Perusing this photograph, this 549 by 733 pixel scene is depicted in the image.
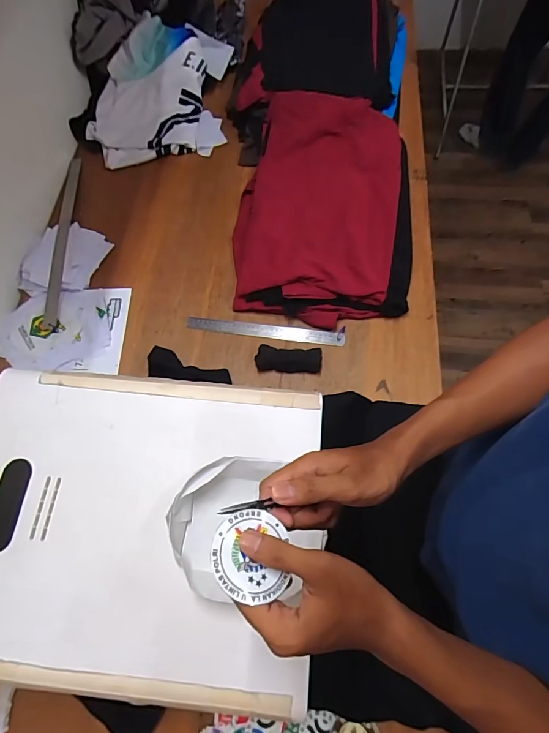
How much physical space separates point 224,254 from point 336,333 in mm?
318

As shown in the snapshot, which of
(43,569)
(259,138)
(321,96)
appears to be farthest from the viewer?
(259,138)

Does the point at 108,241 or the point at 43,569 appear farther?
the point at 108,241

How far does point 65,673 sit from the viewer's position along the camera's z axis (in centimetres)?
46.0

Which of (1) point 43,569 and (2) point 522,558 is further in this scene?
(1) point 43,569

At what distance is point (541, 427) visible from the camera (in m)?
0.335

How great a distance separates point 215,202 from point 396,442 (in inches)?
31.77

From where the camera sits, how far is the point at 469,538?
41.6cm

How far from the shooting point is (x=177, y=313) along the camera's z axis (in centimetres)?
85.5

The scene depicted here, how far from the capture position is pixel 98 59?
3.552 feet

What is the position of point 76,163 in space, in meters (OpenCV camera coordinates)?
(-0.499, -0.509, 1.023)

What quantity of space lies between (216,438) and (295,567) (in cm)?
30.6

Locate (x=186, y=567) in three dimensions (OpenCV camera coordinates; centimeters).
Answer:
(-11.1, 25.5, 49.7)

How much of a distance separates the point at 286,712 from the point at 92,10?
146.2cm

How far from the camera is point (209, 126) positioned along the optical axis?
106.1 centimetres

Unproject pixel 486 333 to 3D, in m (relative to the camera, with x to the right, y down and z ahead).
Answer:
(0.878, -0.135, 1.682)

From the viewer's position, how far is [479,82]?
2.214 metres

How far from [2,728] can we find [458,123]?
278.5 cm

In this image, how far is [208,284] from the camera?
34.61 inches

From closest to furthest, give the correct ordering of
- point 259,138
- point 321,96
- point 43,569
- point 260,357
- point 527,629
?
point 527,629, point 43,569, point 260,357, point 321,96, point 259,138

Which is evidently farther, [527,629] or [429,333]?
[429,333]

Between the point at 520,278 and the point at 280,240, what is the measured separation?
1.453 m

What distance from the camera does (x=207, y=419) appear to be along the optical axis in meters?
0.579
